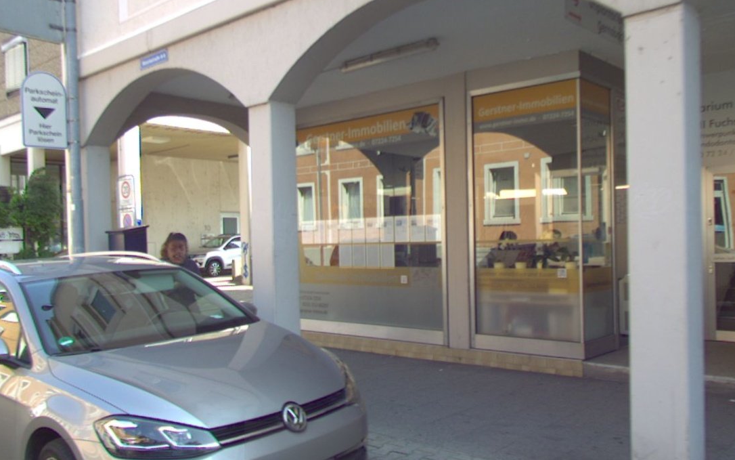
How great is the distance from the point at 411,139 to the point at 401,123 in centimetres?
28

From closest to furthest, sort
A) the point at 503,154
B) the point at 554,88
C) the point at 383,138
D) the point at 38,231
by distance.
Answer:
the point at 554,88
the point at 383,138
the point at 503,154
the point at 38,231

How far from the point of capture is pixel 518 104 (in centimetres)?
751

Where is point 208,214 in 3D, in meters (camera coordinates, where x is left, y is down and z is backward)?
(6.34, -0.59, -26.67)

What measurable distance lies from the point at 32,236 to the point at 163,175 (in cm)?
524

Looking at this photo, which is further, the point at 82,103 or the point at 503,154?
the point at 503,154

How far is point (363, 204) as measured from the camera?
10.8 metres

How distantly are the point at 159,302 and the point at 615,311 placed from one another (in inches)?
195

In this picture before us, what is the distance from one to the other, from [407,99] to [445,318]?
2696mm

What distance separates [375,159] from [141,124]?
4.79 metres

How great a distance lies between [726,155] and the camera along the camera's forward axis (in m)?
8.17

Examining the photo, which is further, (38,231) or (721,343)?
(38,231)

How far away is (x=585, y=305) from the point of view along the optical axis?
7005mm

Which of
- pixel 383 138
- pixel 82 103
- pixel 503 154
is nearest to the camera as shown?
pixel 82 103

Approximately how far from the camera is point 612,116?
7.56m

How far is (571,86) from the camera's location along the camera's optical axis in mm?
7154

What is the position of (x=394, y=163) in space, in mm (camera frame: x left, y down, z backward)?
(-476, -1155, -12130)

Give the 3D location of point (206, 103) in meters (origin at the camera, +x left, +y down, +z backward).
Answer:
(2.20, -1.67, -9.18)

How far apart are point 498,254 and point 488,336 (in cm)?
94

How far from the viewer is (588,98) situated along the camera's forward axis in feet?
23.7

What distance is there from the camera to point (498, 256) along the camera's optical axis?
7935mm

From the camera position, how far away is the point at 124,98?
7.52 m
